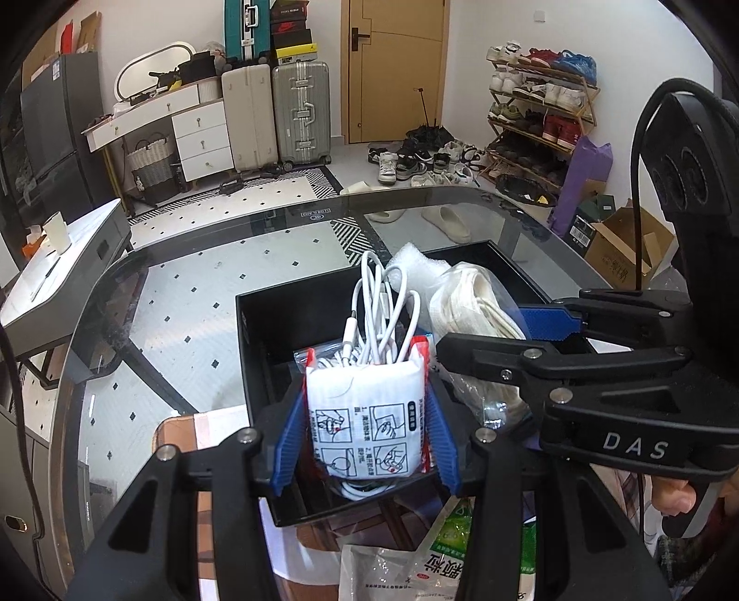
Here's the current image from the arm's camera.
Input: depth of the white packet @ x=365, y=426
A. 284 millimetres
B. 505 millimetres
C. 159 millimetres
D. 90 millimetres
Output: D
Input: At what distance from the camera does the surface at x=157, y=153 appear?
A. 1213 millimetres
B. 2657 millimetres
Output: A
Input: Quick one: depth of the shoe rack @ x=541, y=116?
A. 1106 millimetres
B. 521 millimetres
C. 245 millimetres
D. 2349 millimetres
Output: A
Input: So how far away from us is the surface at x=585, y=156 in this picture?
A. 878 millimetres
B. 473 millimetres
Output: A
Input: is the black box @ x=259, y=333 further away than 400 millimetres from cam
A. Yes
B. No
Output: B
